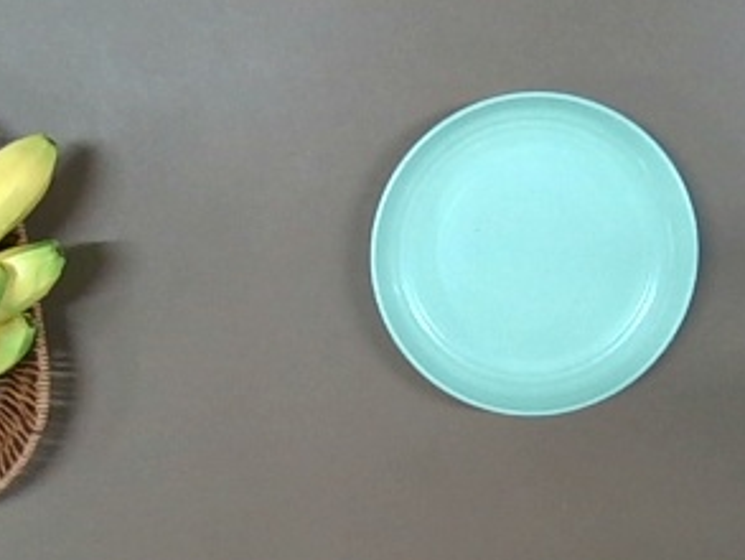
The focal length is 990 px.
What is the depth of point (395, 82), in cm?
60.9
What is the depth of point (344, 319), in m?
0.639
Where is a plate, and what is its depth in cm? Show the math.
Pixel: (535, 225)
Edges: (372, 254), (697, 254)
Size in pixels = 697 - 372 = 325 px
Actual size ~ 20.0 cm
Distance from the camera = focal length * actual size / size in pixels = 990 * 20.0 / 325 = 60.9 cm
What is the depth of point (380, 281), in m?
0.611
